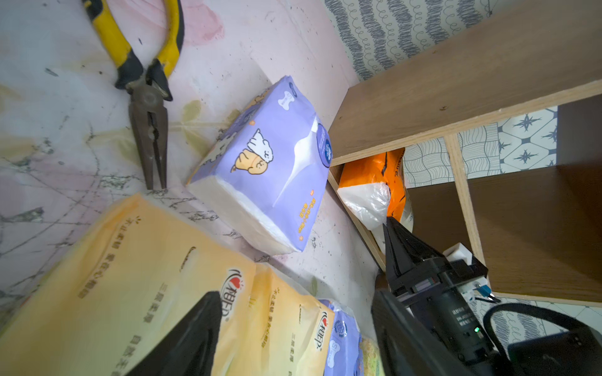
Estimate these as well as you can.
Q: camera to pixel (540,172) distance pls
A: About 16.9 in
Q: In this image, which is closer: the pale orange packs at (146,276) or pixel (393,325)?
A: Pixel (393,325)
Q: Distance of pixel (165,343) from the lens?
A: About 2.6 in
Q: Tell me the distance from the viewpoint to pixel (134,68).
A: About 5.6 in
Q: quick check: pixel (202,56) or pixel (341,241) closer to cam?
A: Pixel (202,56)
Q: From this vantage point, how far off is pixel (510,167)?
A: About 26.9 in
